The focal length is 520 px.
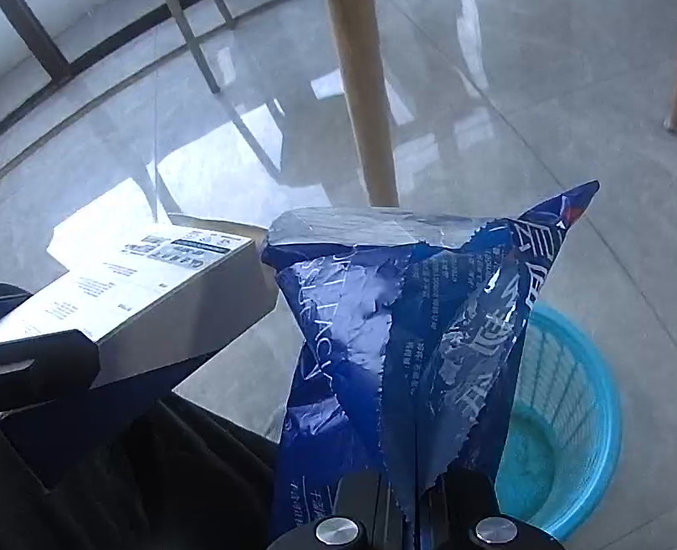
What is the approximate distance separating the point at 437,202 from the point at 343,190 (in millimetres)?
221

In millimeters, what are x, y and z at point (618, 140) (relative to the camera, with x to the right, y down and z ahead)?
(568, -291, 935)

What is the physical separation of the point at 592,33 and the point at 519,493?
118.1 cm

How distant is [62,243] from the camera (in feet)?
4.460

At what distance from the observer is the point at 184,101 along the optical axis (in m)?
1.536

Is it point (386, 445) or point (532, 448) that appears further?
point (532, 448)

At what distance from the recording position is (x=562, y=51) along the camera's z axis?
114.2cm

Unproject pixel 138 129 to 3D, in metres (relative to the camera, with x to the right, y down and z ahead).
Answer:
(-0.655, -0.471, 1.543)

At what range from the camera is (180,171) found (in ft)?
4.335

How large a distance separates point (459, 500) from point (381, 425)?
0.021m

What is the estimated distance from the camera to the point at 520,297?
10.2 centimetres

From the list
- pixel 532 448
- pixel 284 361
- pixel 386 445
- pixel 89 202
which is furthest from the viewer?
pixel 89 202

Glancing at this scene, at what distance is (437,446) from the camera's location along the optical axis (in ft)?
0.295

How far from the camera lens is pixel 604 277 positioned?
30.75 inches

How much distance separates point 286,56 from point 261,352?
98.9 centimetres

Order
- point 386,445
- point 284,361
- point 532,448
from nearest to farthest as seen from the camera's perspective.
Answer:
point 386,445 → point 532,448 → point 284,361

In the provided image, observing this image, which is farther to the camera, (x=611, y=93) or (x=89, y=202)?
(x=89, y=202)

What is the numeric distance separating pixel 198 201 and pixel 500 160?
2.317 ft

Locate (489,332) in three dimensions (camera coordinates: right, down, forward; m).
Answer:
(0.030, 0.011, 0.099)

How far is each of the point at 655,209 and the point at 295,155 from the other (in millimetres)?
799

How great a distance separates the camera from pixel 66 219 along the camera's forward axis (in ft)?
4.649

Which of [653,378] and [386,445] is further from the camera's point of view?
[653,378]

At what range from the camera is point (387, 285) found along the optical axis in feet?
0.334
